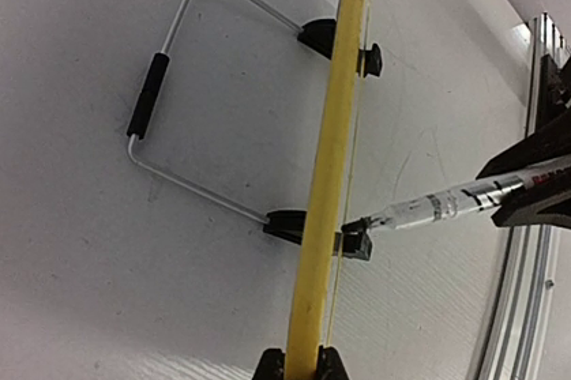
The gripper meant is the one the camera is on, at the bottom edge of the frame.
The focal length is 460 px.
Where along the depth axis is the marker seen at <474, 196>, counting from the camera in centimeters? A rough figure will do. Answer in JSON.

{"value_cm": 14}

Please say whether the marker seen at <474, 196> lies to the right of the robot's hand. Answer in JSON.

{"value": true}

